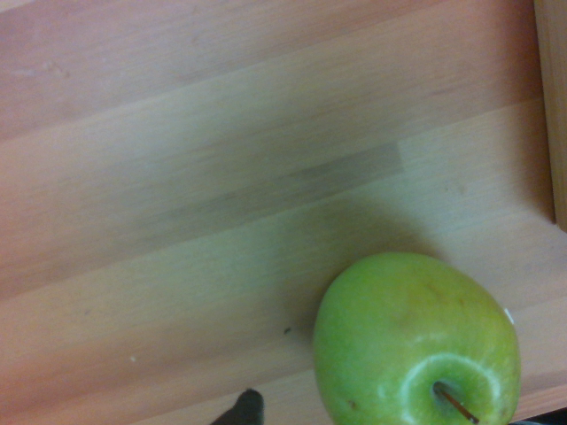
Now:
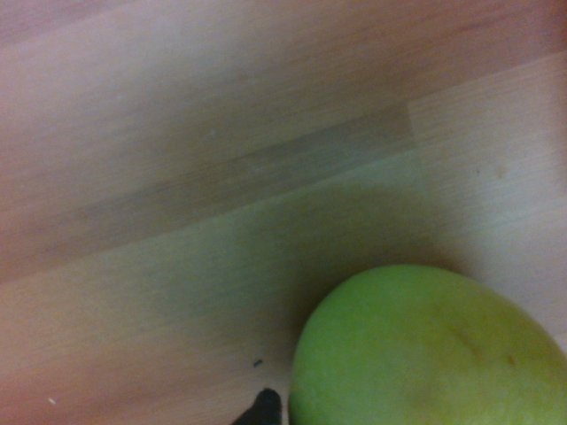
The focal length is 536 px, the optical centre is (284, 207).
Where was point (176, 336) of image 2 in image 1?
[231, 306]
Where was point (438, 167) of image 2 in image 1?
[419, 186]
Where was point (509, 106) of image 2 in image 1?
[466, 145]
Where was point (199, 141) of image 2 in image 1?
[257, 164]
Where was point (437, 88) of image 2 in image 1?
[417, 132]
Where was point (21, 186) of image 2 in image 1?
[133, 194]
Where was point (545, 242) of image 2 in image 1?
[495, 240]
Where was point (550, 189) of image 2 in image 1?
[497, 203]
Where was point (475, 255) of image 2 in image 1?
[446, 249]
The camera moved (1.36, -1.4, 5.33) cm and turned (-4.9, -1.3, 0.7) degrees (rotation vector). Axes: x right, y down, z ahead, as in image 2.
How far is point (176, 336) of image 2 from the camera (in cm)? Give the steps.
Match in image 1: (231, 306)
Lens distortion: small
Without the rotation = (231, 306) rotated by (4.9, 1.3, -0.7) degrees = (245, 260)
Disparity in y = 260 - 336 = -76 px
Pixels from centre = 260 - 207 = 53 px
Depth = (focal length * move down - pixels from centre * move ahead) / disparity = (536 * (-1.4) - 53 * 5.33) / (-76) = (-750.4 - 282.49) / (-76) = -1032.89 / (-76) = 13.6 cm
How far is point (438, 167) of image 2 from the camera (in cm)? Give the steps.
Match in image 1: (419, 186)
Lens distortion: small
Without the rotation = (419, 186) rotated by (4.9, 1.3, -0.7) degrees = (432, 138)
Disparity in y = 138 - 167 = -29 px
Pixels from centre = 138 - 207 = -69 px
Depth = (focal length * move down - pixels from centre * move ahead) / disparity = (536 * (-1.4) - (-69) * 5.33) / (-29) = (-750.4 - (-367.77)) / (-29) = -382.63 / (-29) = 13.2 cm
